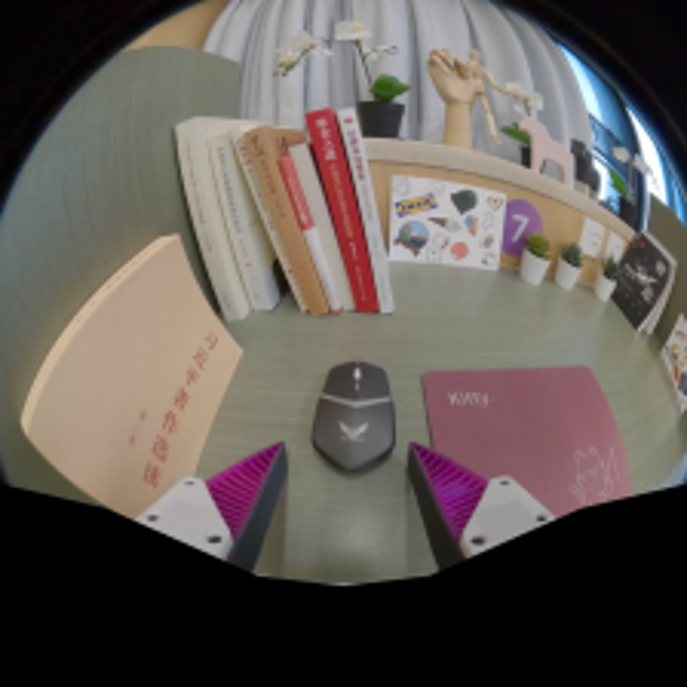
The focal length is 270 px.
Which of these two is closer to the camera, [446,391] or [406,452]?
[406,452]

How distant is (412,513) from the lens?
16.1 centimetres

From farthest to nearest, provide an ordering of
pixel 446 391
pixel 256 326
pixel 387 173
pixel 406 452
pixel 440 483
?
pixel 387 173 > pixel 256 326 > pixel 446 391 > pixel 406 452 > pixel 440 483

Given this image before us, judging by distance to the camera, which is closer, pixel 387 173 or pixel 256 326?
pixel 256 326

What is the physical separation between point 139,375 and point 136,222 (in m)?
0.134

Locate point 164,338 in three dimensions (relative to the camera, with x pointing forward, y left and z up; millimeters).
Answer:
(180, 144, 3)

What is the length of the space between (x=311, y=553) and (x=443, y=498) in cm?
11.4

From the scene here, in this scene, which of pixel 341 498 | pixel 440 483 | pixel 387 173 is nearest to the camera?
pixel 440 483

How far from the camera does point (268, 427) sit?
0.723 feet

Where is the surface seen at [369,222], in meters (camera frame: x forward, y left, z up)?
(0.258, -0.026, 0.124)

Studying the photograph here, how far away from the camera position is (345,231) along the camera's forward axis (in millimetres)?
267

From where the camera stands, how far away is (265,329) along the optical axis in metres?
0.320

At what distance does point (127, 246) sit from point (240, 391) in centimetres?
17.8

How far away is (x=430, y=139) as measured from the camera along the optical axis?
53.5 centimetres

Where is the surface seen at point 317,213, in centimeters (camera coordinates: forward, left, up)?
(25.6, 2.8, 13.5)

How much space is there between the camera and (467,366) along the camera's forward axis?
26.6 centimetres

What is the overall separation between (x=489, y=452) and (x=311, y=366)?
0.191 m

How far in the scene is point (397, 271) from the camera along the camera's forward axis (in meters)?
0.421

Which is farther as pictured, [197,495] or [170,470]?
[170,470]

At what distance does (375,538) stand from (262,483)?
0.104 metres

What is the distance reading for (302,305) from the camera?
0.331 m

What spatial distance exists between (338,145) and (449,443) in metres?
0.286

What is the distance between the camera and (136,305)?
0.150 meters
